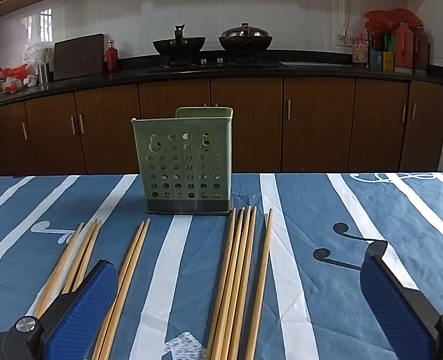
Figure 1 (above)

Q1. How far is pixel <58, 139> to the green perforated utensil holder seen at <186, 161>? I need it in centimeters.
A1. The estimated distance from the green perforated utensil holder seen at <186, 161> to pixel <58, 139> is 148.7 centimetres.

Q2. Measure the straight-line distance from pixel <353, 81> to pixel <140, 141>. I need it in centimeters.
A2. Measured in 3D, the distance from pixel <353, 81> to pixel <140, 141> is 142.9 centimetres.

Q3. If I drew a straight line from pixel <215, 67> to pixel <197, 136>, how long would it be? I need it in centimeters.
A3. Going straight from pixel <215, 67> to pixel <197, 136> covers 121.8 centimetres.

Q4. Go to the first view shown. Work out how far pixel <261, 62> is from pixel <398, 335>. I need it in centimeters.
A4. The direct distance between pixel <261, 62> and pixel <398, 335> works out to 178.4 centimetres.

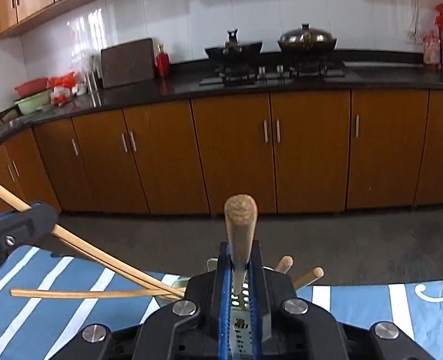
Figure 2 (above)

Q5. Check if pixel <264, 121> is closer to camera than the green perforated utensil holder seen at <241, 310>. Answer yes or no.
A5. No.

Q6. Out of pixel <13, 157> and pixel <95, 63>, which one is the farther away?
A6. Of the pair pixel <13, 157> and pixel <95, 63>, the one farther out is pixel <95, 63>.

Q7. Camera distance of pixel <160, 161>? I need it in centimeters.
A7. Pixel <160, 161> appears at a camera distance of 157.3 centimetres.

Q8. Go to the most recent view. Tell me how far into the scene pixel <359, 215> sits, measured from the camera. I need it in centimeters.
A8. Relative to the camera, pixel <359, 215> sits at a depth of 153.3 centimetres.

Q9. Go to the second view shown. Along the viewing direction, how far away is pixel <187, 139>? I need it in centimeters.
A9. The camera depth at pixel <187, 139> is 147.7 centimetres.

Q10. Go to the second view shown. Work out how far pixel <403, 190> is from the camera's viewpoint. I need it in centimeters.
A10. The z-distance from the camera to pixel <403, 190> is 137.4 centimetres.

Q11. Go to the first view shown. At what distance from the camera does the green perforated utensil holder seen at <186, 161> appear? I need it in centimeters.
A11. By my estimate, the green perforated utensil holder seen at <186, 161> is 39.3 centimetres from the camera.

